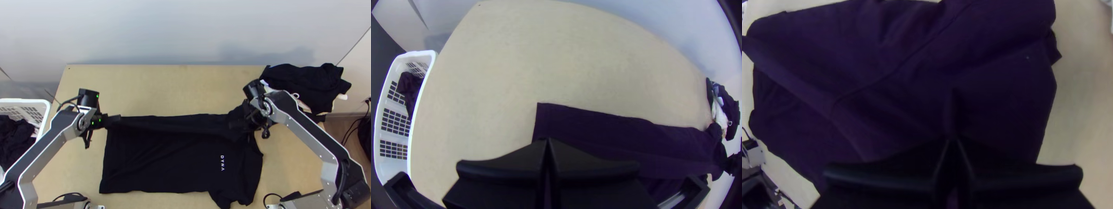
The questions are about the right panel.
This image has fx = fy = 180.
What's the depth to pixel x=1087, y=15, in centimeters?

13.9

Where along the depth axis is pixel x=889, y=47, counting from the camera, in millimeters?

184

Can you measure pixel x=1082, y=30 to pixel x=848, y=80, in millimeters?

291

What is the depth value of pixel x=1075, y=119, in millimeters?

166

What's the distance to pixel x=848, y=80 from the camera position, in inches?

8.0

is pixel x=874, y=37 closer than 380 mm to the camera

yes

